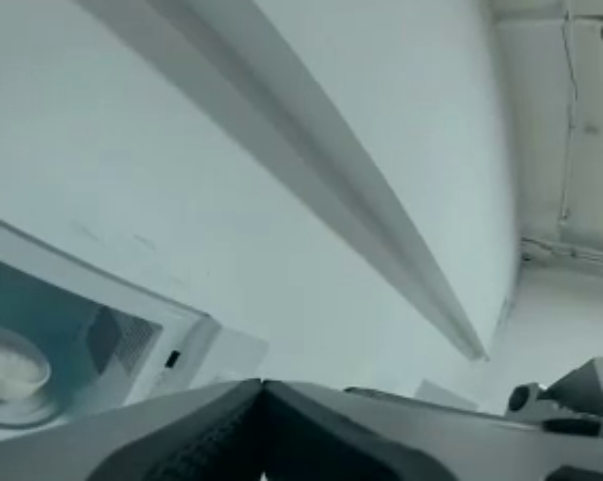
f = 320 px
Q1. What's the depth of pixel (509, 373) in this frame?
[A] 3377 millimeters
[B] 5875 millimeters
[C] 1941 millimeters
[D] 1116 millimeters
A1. [A]

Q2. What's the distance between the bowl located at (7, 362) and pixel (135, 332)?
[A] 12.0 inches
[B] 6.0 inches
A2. [B]

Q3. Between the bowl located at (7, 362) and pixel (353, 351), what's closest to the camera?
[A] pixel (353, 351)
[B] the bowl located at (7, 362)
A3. [B]

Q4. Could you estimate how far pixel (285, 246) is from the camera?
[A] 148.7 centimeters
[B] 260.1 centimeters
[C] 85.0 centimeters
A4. [C]

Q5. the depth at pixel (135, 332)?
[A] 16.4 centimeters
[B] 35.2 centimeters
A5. [B]

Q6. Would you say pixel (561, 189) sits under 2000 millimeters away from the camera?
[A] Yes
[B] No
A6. [B]

